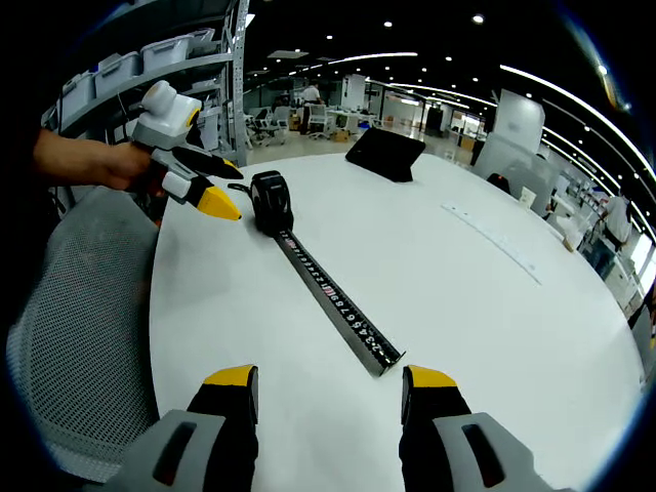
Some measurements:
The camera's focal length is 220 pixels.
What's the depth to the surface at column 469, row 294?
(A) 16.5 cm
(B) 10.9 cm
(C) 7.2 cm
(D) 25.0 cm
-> (D)
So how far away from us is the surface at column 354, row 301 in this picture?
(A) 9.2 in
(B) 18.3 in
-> (A)
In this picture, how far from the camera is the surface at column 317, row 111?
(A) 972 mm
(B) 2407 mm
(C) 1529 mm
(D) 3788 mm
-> (D)
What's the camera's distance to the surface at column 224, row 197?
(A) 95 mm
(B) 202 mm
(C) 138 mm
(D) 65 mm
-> (B)
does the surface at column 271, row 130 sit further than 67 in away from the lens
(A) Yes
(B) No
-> (A)
